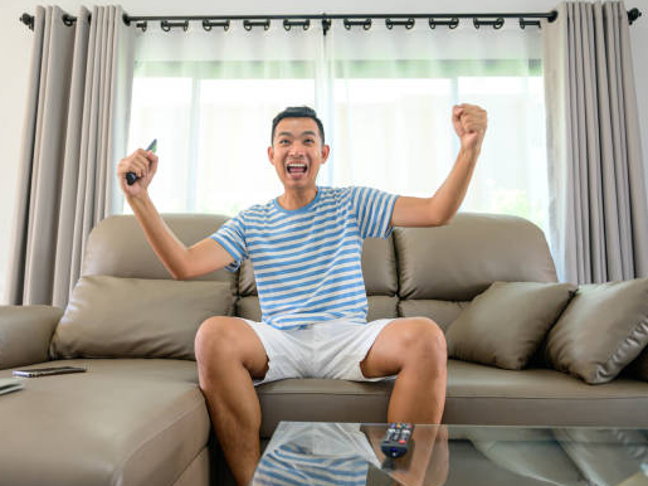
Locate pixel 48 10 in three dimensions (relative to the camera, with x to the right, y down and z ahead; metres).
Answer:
(-1.47, -1.24, 2.66)

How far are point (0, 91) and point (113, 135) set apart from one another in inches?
31.3

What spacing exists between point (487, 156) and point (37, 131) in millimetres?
2356

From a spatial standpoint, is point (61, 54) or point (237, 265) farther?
point (61, 54)

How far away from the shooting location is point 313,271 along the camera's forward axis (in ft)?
4.83

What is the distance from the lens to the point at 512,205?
2656 mm

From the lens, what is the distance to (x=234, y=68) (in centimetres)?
275

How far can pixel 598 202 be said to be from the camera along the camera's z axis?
251 cm

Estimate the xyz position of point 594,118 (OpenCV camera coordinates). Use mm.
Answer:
(1347, -618, 2577)

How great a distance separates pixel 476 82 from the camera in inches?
108

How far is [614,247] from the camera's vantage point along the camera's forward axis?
2.47 meters

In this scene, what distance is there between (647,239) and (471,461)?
86.0 inches

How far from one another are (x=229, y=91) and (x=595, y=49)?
192 centimetres

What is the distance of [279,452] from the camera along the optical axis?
774 millimetres

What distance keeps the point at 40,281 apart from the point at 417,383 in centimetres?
208

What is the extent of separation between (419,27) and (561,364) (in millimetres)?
2011

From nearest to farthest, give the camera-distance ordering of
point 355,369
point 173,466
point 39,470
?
point 39,470
point 173,466
point 355,369

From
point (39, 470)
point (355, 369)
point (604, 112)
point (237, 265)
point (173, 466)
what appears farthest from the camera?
point (604, 112)

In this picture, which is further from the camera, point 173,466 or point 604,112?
point 604,112

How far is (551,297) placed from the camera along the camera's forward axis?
1589 mm

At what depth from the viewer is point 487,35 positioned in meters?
2.76

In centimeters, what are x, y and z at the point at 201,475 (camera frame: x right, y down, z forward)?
(-27, 52, 113)
